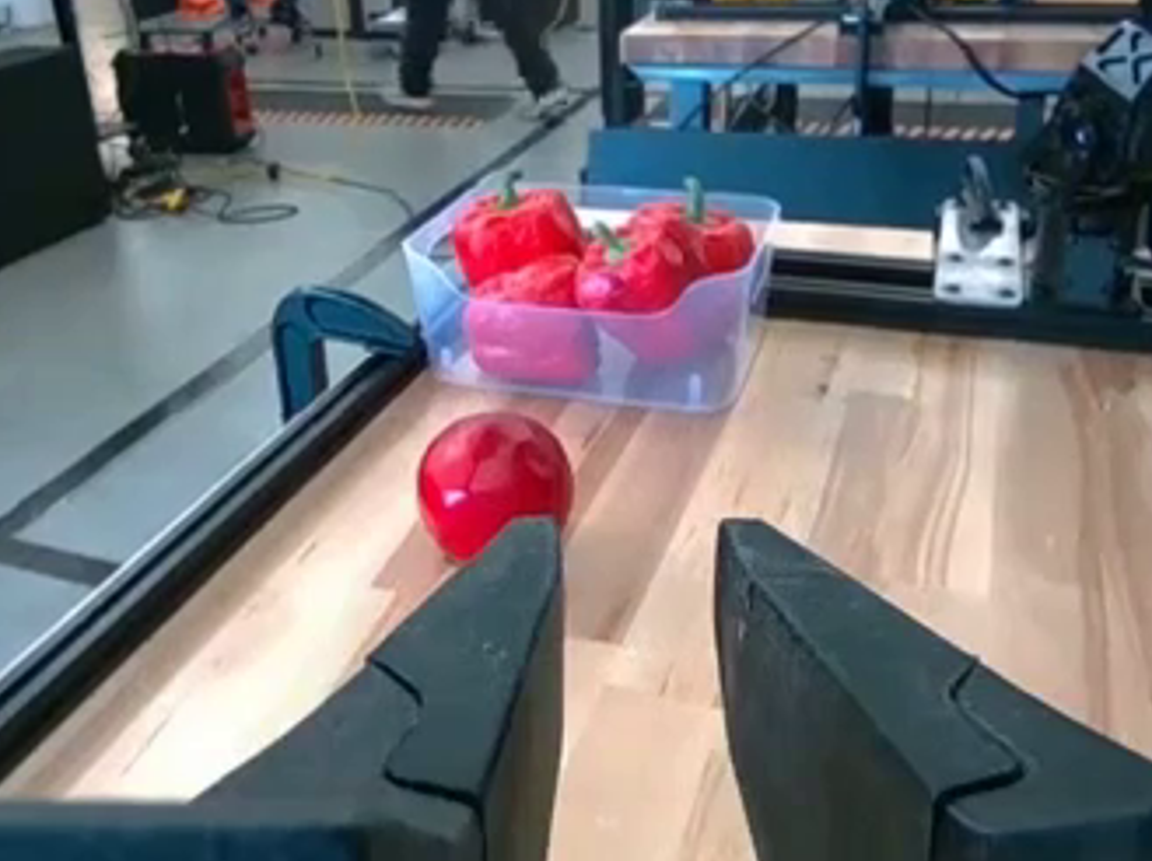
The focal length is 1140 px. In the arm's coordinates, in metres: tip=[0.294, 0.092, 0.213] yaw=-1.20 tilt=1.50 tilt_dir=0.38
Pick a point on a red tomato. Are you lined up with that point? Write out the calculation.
Red tomato: pixel (495, 463)
Going straight down, the gripper lands: below the image
Gap right in the image ≈ -0.043 m
Gap up in the image ≈ 0.327 m
Image right, in the arm's axes = (cos(yaw), sin(yaw)) = (cos(-1.20), sin(-1.20)) = (0.362, -0.932)
Image up, in the arm's axes = (-sin(yaw), cos(yaw)) = (0.932, 0.362)
Move = gap right · image right + gap up · image up = -0.043 · (0.362, -0.932) + 0.327 · (0.932, 0.362) = (0.289, 0.158) m
Target = tip + move = (0.294, 0.092) + (0.289, 0.158) = (0.583, 0.250) m
Length of the move = √(0.289² + 0.158²) = 0.329 m
Lined up (within 0.02 m)? 0.329 ≥ 0.02, so no
